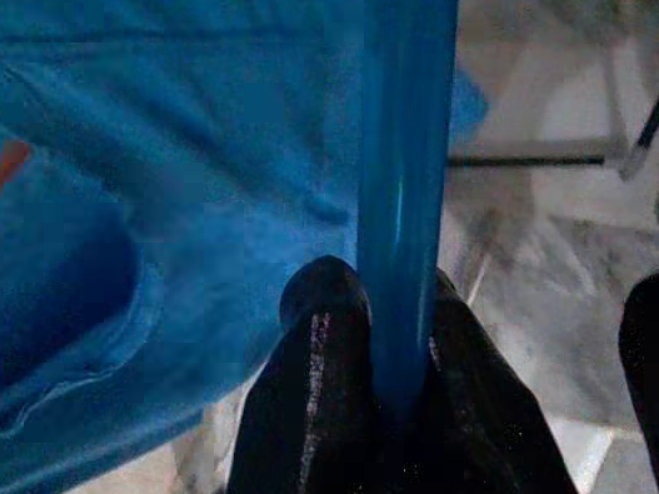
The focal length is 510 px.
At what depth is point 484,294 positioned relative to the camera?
76.6cm

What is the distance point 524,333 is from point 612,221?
21.9 cm

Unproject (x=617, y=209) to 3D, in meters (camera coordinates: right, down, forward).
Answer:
(0.439, -0.057, 0.777)

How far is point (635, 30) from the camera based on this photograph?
0.85 metres

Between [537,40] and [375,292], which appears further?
[537,40]

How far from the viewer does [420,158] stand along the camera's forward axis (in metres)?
0.06

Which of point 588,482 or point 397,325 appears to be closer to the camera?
point 397,325

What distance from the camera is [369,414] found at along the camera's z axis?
0.204ft

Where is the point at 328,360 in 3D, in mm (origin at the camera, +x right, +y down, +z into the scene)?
(0, 14, 63)

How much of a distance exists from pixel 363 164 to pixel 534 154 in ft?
2.73

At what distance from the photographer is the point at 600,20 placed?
859mm

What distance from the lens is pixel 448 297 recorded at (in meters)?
0.08

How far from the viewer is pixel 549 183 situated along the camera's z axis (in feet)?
2.63

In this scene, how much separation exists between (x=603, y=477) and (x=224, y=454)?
1.762ft

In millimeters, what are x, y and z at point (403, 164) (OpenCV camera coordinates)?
(9, -10, 60)

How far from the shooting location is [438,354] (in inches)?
2.63

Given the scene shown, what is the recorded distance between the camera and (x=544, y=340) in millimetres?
740

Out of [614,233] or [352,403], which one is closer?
[352,403]

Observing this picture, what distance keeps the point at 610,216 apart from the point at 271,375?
83.6 cm

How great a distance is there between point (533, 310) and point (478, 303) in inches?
3.14
